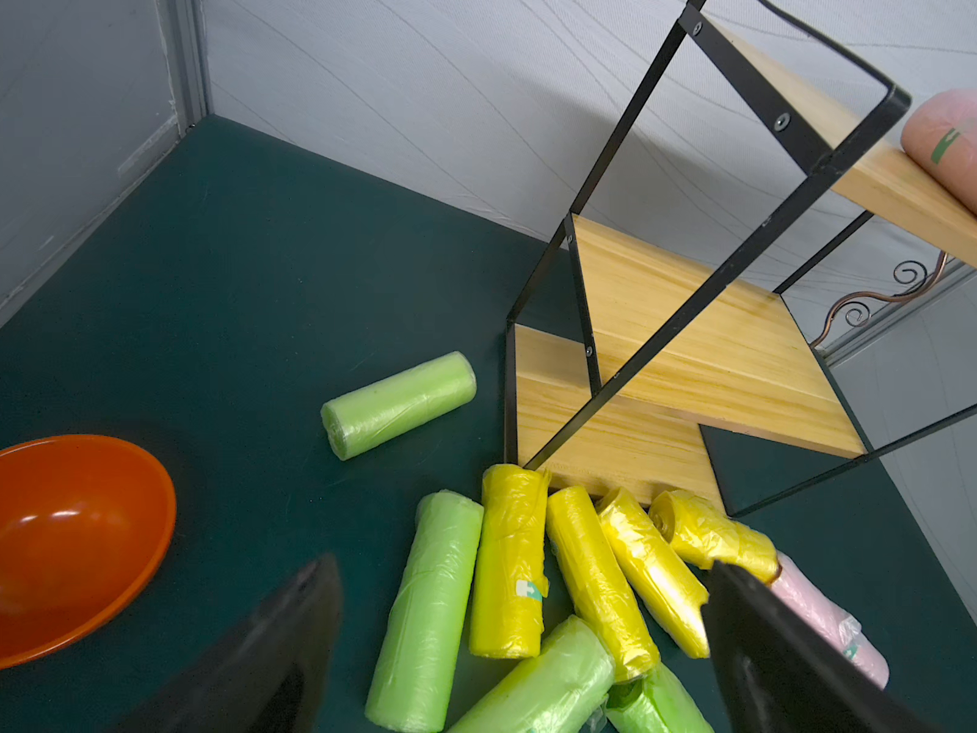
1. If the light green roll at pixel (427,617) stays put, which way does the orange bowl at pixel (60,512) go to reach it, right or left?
right
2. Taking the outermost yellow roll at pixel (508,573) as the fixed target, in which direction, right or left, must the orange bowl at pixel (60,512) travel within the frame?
right
